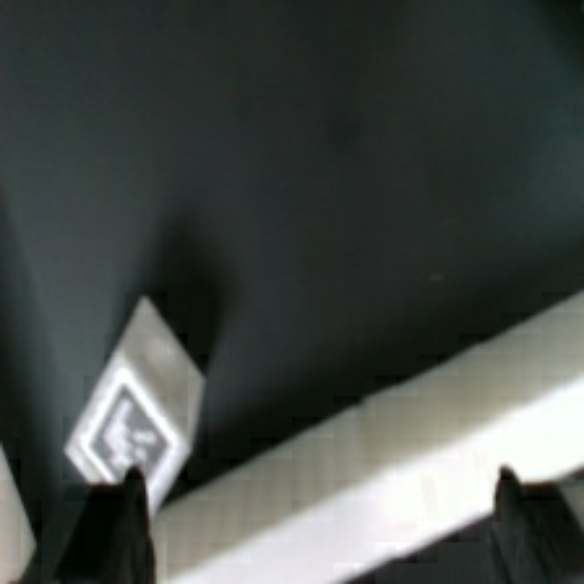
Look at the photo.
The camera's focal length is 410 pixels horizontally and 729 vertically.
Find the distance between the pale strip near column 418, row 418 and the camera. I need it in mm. ~159 millimetres
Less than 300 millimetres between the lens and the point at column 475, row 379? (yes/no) yes
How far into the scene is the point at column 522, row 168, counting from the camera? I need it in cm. ~15.9 centimetres
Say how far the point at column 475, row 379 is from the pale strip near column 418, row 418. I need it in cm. ~2.4 centimetres
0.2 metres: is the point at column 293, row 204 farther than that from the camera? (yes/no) no
